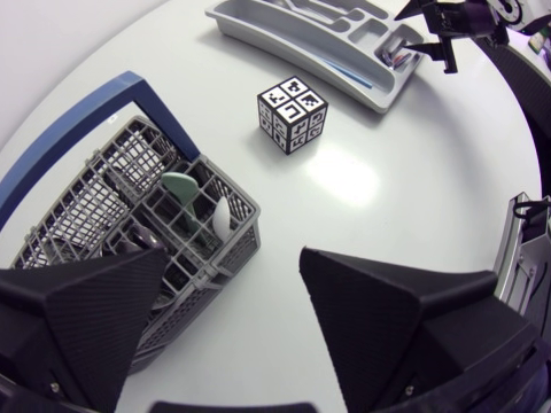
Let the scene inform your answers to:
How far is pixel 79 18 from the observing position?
34.0cm

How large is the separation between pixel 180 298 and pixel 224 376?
0.491 feet

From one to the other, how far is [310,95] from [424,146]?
0.624ft

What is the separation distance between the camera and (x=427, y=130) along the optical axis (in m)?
0.34

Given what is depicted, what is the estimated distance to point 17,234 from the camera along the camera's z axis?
27.4 cm

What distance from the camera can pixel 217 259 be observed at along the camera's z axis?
162 millimetres

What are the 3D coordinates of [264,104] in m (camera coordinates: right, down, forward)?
(-0.010, -0.115, 0.280)

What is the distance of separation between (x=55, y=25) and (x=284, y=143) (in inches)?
22.13

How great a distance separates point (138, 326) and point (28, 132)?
1.883 feet

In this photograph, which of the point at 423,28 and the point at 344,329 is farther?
the point at 423,28

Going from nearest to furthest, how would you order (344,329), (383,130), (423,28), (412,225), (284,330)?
(344,329) < (284,330) < (412,225) < (383,130) < (423,28)

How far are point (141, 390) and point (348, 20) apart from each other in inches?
25.05

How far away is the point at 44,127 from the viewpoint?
34.6cm

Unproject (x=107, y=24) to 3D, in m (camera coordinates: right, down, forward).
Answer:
(-0.388, -0.439, 0.413)

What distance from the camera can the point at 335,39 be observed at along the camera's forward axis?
13.81 inches

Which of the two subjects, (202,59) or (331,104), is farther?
(202,59)

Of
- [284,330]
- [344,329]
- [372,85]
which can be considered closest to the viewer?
[344,329]

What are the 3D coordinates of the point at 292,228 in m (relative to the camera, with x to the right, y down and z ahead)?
(0.019, 0.025, 0.292)

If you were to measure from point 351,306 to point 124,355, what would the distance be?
75 mm

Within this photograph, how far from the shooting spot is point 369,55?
33.8 centimetres

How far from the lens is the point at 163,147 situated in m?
0.19

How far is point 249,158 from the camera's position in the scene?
32.0 cm

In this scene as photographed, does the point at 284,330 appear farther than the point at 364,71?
No
